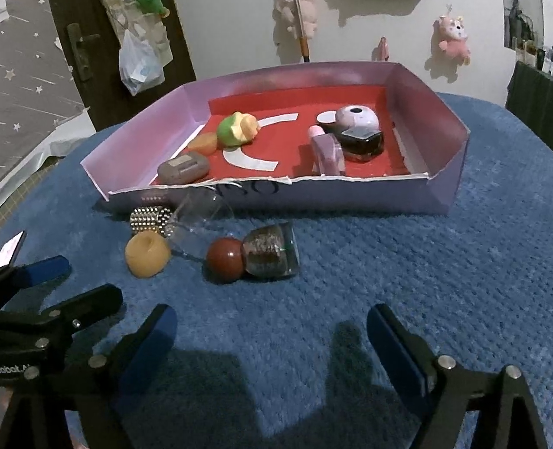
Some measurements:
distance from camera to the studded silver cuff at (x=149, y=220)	195 mm
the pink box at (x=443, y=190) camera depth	153 mm
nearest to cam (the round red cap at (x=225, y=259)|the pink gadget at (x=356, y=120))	the round red cap
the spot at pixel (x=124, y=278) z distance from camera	180 mm
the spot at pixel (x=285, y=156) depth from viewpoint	263 mm
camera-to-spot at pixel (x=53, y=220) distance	278 mm
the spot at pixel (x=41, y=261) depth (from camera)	162 mm
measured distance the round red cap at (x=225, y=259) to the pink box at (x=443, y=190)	149 mm
